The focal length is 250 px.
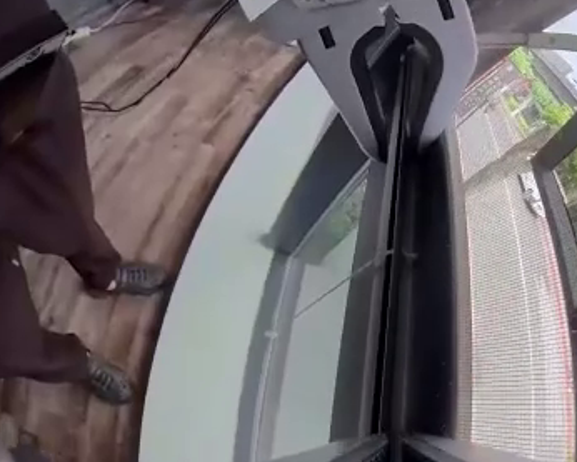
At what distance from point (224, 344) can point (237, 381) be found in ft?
0.452

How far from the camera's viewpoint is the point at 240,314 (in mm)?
937

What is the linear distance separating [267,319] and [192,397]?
38.4 centimetres

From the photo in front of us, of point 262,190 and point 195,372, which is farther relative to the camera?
point 262,190

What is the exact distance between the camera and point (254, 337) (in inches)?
35.65

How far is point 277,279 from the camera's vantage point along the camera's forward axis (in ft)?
3.345

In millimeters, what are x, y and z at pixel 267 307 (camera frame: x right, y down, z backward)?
(-88, 282, -962)

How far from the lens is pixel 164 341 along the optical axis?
848 mm

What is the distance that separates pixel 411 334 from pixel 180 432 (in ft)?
3.143

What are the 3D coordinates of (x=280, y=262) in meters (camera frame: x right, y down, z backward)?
(-0.032, 0.125, -1.056)

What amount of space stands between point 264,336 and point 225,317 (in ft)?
0.506

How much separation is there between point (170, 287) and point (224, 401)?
0.460 meters

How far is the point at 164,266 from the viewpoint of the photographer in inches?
40.45

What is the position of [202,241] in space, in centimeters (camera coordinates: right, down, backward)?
(-33.3, 3.0, -104.7)

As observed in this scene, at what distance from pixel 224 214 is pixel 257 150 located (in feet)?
1.254

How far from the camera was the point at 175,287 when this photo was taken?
942 mm

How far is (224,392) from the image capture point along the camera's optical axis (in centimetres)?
79.7

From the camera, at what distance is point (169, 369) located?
0.805 meters

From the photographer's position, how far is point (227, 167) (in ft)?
4.242
